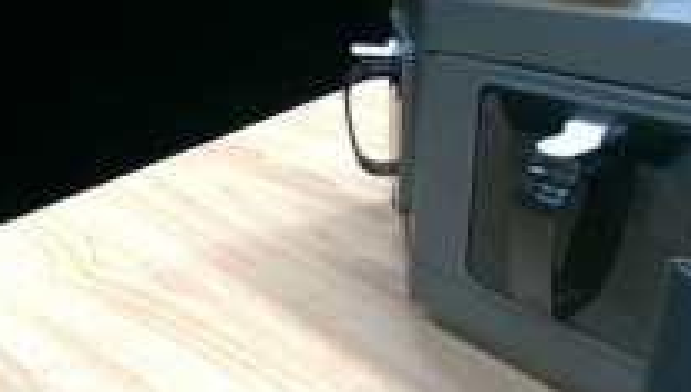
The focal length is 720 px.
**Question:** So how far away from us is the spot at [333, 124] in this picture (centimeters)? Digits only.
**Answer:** 57.0

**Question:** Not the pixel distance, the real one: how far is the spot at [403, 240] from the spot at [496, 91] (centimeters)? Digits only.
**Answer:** 15.3

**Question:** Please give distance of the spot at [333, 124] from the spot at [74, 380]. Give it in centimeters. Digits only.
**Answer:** 32.7

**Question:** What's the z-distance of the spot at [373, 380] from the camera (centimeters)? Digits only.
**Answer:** 29.0

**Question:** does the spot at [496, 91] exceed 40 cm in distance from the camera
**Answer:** nope

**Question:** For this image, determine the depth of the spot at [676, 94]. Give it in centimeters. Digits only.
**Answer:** 22.1

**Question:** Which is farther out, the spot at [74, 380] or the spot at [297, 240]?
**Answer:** spot at [297, 240]

